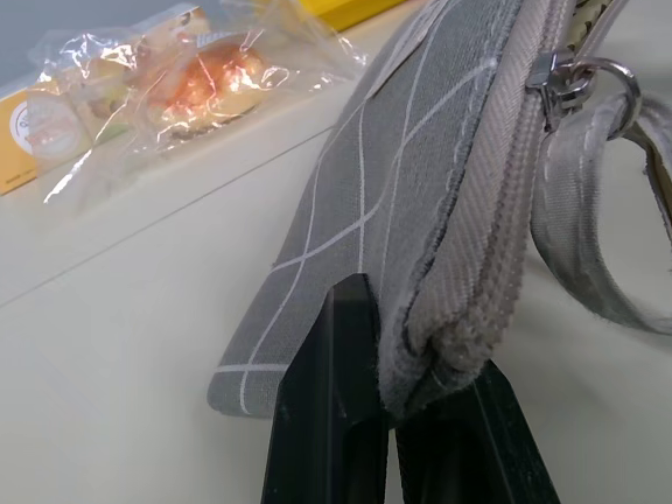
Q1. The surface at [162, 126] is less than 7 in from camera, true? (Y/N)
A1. N

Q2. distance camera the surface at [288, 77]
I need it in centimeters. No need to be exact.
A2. around 32 cm

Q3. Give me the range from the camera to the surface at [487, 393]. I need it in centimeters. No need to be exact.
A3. around 6 cm

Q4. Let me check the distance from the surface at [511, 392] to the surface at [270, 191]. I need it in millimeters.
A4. around 194 mm

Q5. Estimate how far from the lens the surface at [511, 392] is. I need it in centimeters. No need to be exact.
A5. around 6 cm

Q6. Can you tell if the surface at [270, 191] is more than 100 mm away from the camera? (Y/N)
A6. Y

